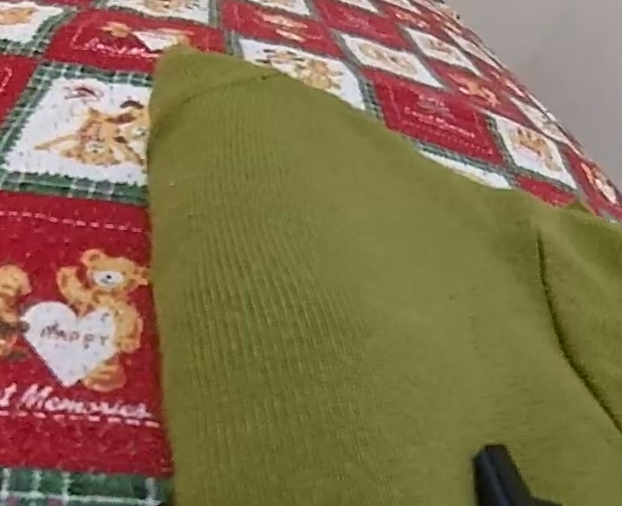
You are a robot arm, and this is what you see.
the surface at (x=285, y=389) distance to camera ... 9.1 centimeters
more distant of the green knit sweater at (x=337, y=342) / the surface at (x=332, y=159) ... the surface at (x=332, y=159)
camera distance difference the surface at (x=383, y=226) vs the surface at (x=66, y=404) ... 3.2 centimeters
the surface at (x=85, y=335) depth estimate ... 12.3 centimeters
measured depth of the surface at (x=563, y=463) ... 12.2 centimeters
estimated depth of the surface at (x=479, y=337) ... 14.0 centimeters
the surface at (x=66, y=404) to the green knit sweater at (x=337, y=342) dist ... 6.5 centimeters
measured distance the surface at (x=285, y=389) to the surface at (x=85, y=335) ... 6.2 centimeters
